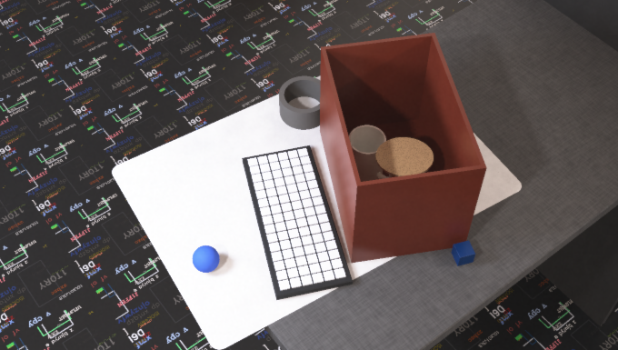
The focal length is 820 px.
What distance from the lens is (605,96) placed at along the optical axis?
5.367 ft

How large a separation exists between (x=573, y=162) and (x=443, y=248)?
32.3 centimetres

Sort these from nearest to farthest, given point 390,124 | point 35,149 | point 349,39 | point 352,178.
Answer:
point 352,178 < point 390,124 < point 35,149 < point 349,39

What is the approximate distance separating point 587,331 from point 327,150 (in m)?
1.14

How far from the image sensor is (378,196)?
126.1 cm

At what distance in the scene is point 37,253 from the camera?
2.40 meters

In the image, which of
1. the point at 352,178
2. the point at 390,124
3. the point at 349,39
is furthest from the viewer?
the point at 349,39

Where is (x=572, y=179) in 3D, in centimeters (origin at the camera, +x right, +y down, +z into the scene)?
(48.0, 0.8, 151.2)

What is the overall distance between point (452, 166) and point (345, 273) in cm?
25.7

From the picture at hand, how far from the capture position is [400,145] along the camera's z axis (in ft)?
4.70

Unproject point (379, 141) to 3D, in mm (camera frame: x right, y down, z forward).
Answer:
(126, -60, 1481)

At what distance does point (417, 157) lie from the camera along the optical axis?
4.617ft

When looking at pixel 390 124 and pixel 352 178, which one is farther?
pixel 390 124

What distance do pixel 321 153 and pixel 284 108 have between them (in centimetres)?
11.1

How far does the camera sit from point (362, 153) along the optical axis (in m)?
1.43

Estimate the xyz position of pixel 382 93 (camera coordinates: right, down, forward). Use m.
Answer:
(0.134, -0.150, 1.519)

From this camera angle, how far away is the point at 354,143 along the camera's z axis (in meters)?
1.49

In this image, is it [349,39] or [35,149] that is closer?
[35,149]

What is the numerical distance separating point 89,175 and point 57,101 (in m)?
0.35

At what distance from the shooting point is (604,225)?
202.4 cm

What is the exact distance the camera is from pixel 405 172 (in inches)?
54.41

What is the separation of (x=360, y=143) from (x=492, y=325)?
0.98 meters
